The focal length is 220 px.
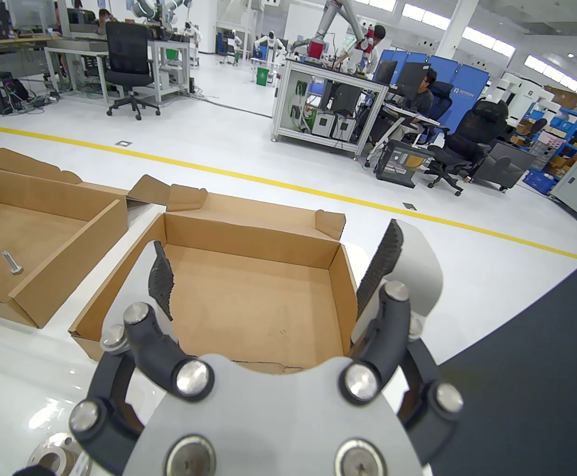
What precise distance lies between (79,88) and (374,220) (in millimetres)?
4622

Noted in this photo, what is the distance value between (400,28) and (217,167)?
676.7 cm

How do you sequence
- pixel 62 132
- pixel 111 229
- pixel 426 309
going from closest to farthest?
pixel 426 309, pixel 111 229, pixel 62 132

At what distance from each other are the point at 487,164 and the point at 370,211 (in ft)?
9.701

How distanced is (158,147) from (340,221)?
2.353 meters

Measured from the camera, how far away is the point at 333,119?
8.536 feet

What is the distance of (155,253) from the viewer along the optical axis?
0.340ft

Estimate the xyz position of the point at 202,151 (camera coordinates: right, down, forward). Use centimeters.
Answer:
(-91.1, -88.6, 219.4)

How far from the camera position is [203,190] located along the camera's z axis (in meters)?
0.545

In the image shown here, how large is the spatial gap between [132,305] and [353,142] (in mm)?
3192

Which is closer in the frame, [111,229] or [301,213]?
[111,229]

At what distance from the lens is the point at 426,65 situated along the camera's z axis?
2.128 meters

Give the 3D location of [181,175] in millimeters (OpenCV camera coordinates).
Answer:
(-932, -528, 1818)

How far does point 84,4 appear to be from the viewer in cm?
307.4

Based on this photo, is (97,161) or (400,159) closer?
(97,161)

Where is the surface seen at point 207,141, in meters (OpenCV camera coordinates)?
(-0.939, -1.079, 2.385)

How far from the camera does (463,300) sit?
60.40 inches

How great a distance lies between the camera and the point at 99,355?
22.5 cm

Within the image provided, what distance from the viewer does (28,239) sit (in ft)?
1.091

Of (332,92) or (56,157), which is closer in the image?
(56,157)

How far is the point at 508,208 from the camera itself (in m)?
3.004

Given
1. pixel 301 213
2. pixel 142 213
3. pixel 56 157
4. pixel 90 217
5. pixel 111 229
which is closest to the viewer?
pixel 111 229

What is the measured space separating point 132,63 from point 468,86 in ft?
18.499
